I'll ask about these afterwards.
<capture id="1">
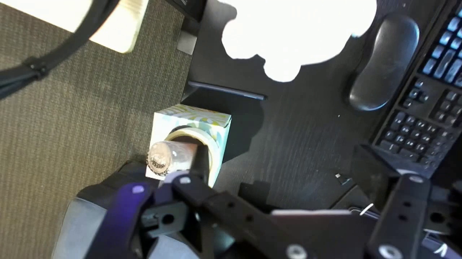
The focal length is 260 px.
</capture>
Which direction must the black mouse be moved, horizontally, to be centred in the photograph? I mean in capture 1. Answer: Left.
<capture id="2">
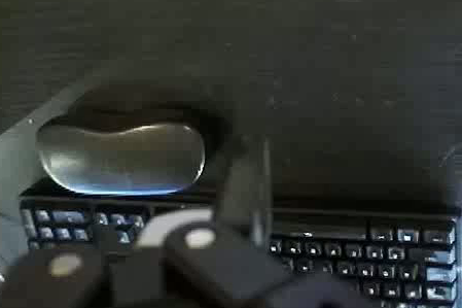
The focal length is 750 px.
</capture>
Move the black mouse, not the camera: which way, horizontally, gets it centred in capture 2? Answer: Right.
